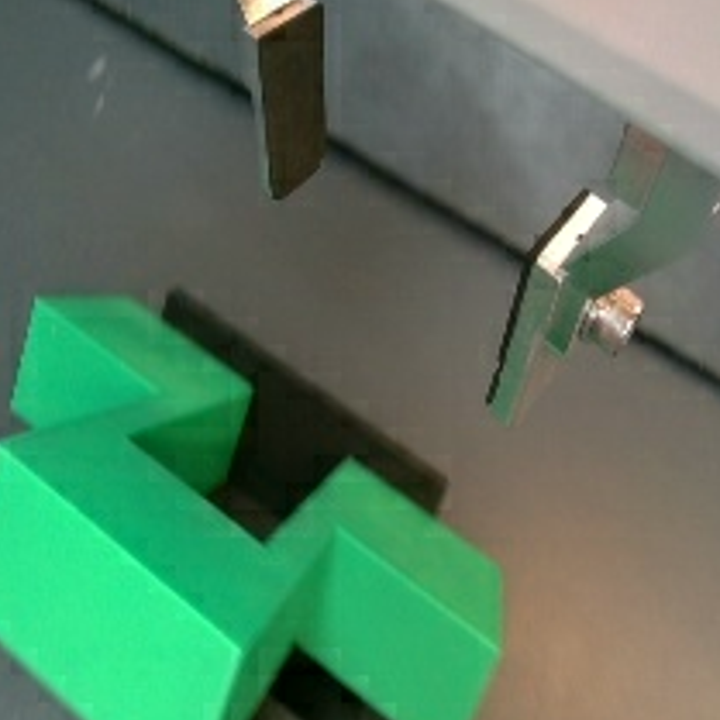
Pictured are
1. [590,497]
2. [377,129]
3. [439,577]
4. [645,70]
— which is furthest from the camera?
[377,129]

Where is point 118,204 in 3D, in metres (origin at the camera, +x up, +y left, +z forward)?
(0.061, 0.125, 0.280)

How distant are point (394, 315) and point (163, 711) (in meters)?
0.19

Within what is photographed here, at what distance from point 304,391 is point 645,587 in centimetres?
15.5

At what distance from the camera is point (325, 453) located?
197mm

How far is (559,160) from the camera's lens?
29.7cm

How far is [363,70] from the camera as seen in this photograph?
12.62 inches

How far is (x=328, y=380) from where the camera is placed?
0.812ft

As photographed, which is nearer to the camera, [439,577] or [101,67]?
[439,577]

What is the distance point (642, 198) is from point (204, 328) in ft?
0.52

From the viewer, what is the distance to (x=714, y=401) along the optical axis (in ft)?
0.93

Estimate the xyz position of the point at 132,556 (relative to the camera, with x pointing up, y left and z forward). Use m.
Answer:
(-0.028, 0.044, 0.102)

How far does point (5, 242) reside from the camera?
0.26 meters

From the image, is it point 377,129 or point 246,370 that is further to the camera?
point 377,129

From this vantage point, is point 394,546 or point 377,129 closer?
point 394,546

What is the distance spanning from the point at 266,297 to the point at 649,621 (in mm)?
199

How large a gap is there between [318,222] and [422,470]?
0.15m

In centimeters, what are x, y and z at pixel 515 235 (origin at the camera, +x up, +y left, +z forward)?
(5.2, -8.7, 30.4)

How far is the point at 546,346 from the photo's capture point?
117mm

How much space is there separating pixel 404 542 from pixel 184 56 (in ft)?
0.97

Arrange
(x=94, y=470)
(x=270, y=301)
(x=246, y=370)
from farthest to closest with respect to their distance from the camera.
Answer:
(x=270, y=301)
(x=246, y=370)
(x=94, y=470)

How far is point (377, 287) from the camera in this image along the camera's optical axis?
282 mm

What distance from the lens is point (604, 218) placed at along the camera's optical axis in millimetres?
102
